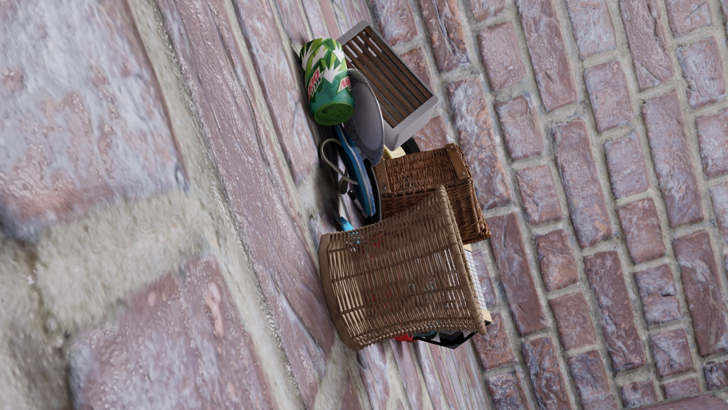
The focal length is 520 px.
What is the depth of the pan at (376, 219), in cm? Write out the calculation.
Edges: (384, 150), (407, 342)
True size parallel to the image plane ≈ 37.3 cm
Size in pixels = √((407 − 384)² + (342 − 150)²) = 193 px
Distance = focal length × true size ÷ size in pixels = 520 × 37.3 ÷ 193 = 100.5 cm
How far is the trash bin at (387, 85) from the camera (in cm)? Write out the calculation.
Edges: (343, 33), (417, 132)
True size parallel to the image plane ≈ 25.6 cm
Size in pixels = √((417 − 343)² + (132 − 33)²) = 124 px
Distance = focal length × true size ÷ size in pixels = 520 × 25.6 ÷ 124 = 107.4 cm
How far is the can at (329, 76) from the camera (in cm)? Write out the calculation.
Edges: (318, 38), (336, 125)
True size parallel to the image plane ≈ 16.3 cm
Size in pixels = √((336 − 318)² + (125 − 38)²) = 89 px
Distance = focal length × true size ÷ size in pixels = 520 × 16.3 ÷ 89 = 95.2 cm
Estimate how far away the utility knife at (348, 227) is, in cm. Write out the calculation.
Edges: (333, 214), (359, 242)
True size parallel to the image plane ≈ 6.8 cm
Size in pixels = √((359 − 333)² + (242 − 214)²) = 38 px
Distance = focal length × true size ÷ size in pixels = 520 × 6.8 ÷ 38 = 93.1 cm
